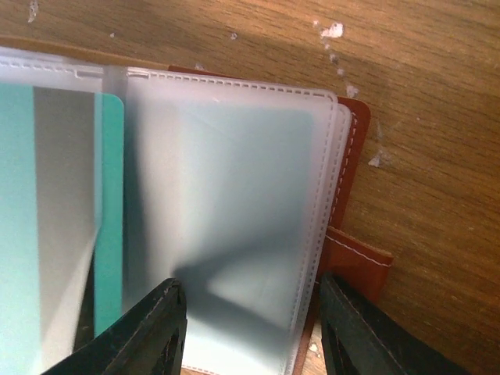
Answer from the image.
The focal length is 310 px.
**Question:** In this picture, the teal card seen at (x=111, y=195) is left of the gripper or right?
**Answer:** Left, no doubt.

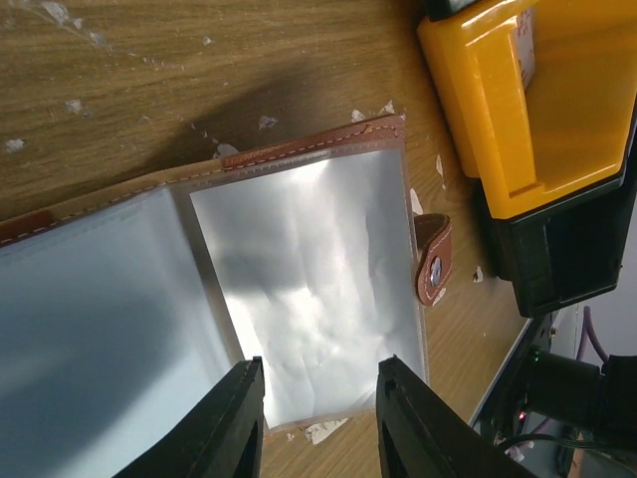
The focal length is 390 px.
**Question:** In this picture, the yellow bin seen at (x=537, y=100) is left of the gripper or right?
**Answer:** Right, no doubt.

